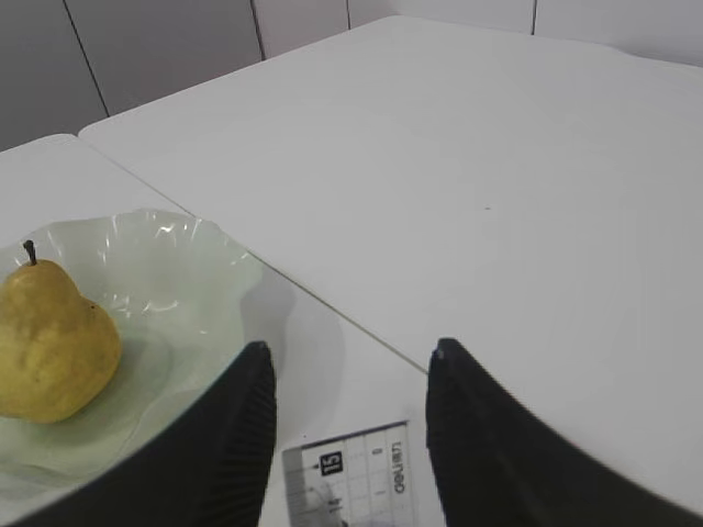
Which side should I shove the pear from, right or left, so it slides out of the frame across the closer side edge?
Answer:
Right.
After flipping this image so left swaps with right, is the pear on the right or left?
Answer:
Right.
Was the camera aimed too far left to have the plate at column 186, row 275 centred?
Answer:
No.
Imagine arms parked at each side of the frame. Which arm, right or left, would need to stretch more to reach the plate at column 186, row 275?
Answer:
Right.
